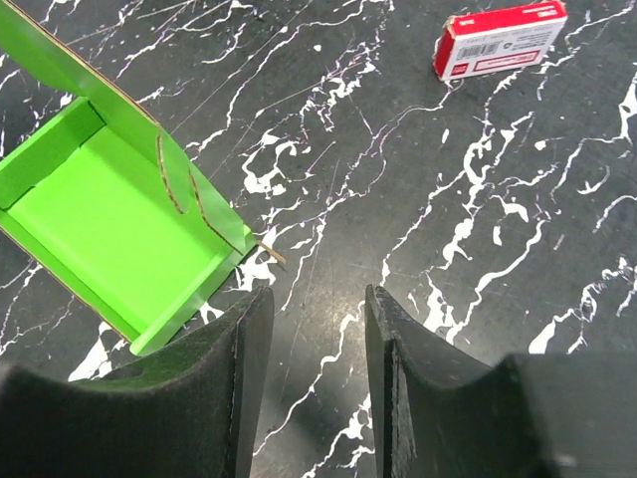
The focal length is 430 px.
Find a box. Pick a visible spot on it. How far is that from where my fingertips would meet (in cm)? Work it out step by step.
Where the fingertips would meet: pixel (316, 294), depth ≈ 14.9 cm
Box: pixel (495, 40), depth ≈ 25.1 cm
Forward = object depth − fingertip depth = 25.1 − 14.9 = 10.2 cm
Right of the fingertips ≈ 9.9 cm
Down from the fingertips ≈ -13.6 cm
Total distance = √(forward² + right² + down²) = √(10.2² + 9.9² + (-13.6)²) = 19.7 cm
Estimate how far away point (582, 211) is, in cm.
25.4
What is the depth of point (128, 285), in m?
0.234
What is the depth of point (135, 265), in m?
0.237
